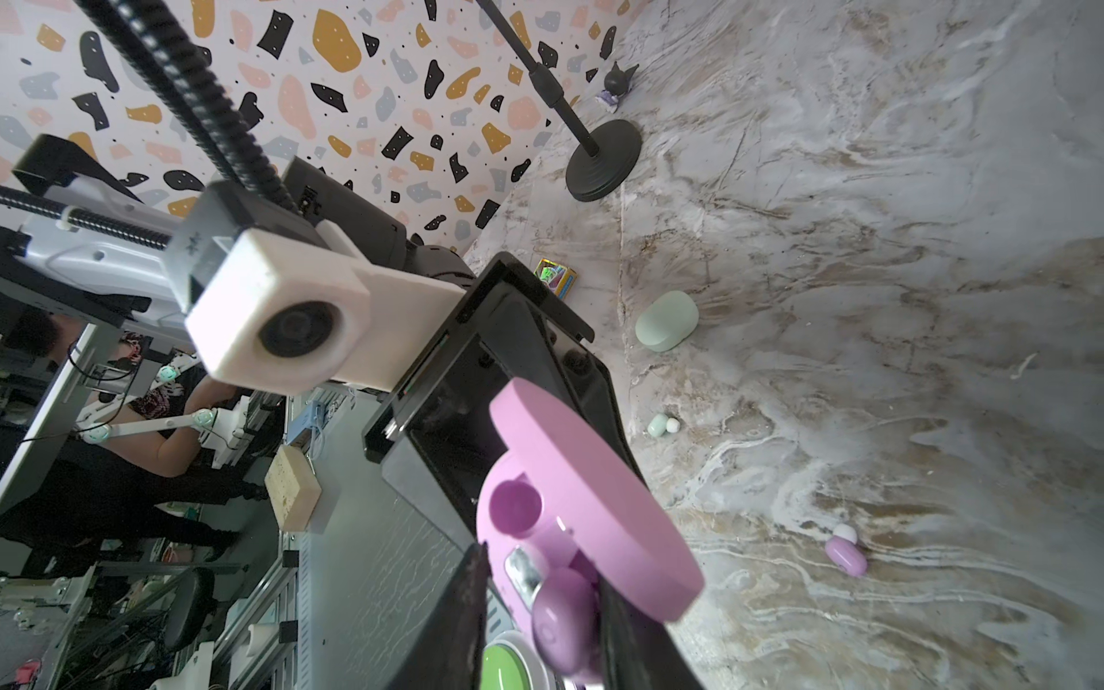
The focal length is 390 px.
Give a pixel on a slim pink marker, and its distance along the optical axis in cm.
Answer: This photo doesn't show any slim pink marker.
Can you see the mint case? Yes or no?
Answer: Yes
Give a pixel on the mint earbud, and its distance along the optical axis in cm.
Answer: <657, 426>, 34.1cm
